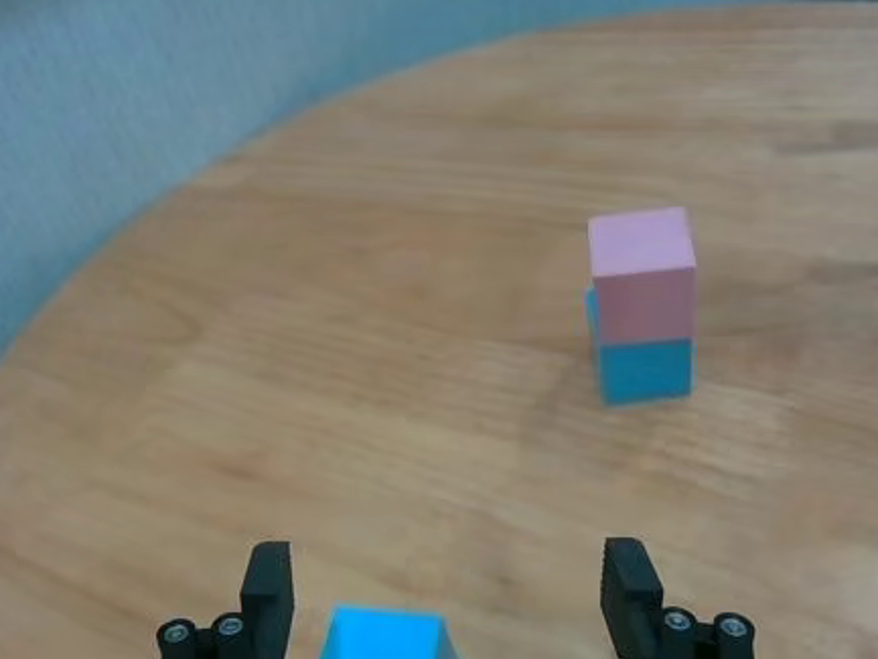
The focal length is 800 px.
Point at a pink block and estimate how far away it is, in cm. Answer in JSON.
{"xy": [641, 250], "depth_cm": 24.1}
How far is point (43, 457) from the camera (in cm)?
32.8
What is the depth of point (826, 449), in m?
0.25
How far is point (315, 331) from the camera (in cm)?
34.6
